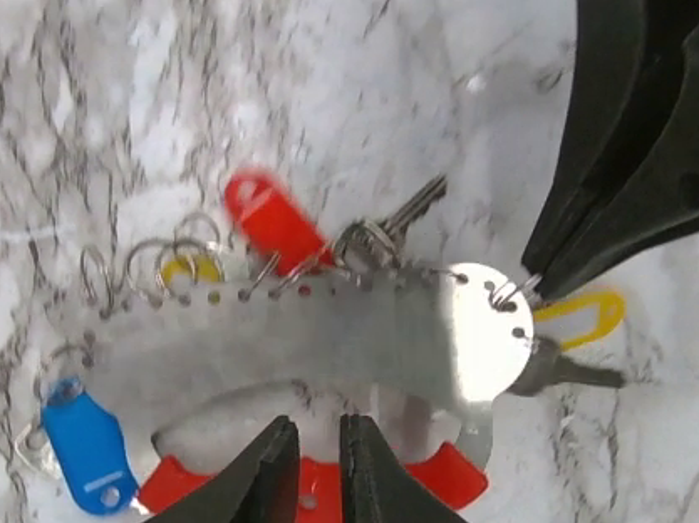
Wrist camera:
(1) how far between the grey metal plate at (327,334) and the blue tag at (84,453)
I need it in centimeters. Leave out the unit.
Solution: 9.2
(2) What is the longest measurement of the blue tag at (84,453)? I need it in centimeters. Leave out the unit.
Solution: 4.9
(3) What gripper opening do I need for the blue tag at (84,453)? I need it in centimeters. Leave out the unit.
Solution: 2.3
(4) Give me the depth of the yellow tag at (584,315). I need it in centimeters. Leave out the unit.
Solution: 25.4
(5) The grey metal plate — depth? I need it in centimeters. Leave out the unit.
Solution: 21.9
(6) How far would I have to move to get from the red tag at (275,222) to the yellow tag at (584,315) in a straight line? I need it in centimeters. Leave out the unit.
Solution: 12.3
